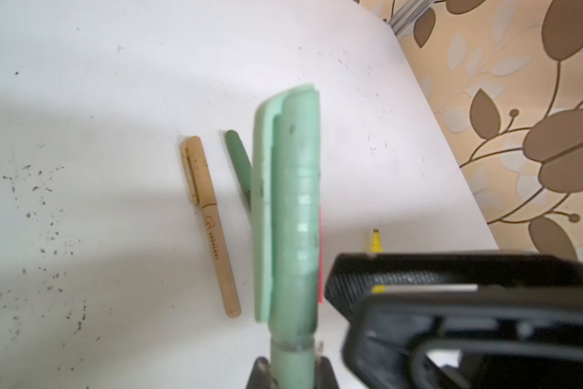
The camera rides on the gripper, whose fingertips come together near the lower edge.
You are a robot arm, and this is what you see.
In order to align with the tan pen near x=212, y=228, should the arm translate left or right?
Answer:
I'm going with left.
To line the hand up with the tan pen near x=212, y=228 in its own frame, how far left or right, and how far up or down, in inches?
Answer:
Go 2.3 inches left and 0.9 inches down.
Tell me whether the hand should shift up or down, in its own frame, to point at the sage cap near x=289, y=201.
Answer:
Move the gripper up.
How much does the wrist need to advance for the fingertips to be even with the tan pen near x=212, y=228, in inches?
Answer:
Roughly 4.9 inches.
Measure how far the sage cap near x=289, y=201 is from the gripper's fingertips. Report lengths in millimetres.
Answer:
About 55 millimetres straight-line.
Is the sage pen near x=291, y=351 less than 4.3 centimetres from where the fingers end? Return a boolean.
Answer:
true
